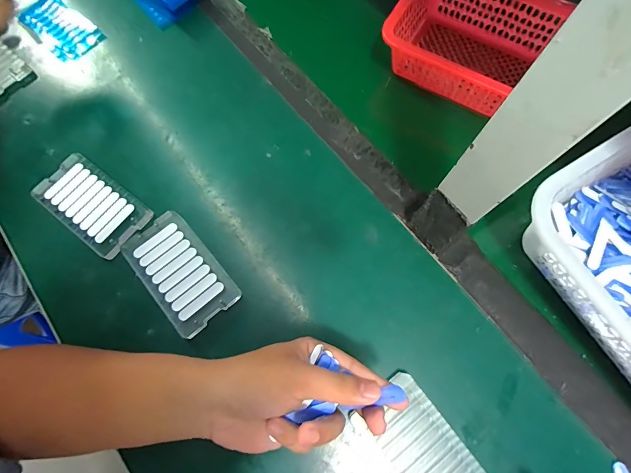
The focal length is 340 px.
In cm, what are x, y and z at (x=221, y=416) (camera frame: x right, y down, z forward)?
(-6.7, 12.8, 24.4)

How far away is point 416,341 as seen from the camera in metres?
0.34

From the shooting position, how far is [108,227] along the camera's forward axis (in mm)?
361

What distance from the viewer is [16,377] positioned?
0.26 meters

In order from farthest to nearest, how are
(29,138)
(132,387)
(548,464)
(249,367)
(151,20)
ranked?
(151,20), (29,138), (548,464), (132,387), (249,367)

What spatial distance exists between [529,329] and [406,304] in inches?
4.77

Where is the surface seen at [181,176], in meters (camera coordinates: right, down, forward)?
(-0.153, -0.068, 0.392)

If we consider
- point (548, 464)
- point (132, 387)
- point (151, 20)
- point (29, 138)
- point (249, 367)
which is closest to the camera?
point (249, 367)

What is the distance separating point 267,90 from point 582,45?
0.35 meters

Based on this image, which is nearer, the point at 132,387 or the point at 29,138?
the point at 132,387

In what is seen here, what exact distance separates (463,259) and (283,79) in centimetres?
30.4

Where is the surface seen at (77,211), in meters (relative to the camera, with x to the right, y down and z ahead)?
(-0.254, -0.027, 0.367)

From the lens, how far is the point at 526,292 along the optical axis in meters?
0.35

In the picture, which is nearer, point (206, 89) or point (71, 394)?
point (71, 394)

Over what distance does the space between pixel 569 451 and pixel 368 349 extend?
195mm

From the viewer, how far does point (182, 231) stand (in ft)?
1.18

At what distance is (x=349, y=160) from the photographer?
0.40 m

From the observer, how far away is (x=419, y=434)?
11.94 inches

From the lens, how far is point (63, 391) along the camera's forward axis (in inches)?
10.33

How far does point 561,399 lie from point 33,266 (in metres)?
0.55

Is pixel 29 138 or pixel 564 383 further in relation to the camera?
pixel 29 138

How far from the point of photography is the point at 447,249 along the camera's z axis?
356 mm

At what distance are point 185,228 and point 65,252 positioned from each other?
13.2cm
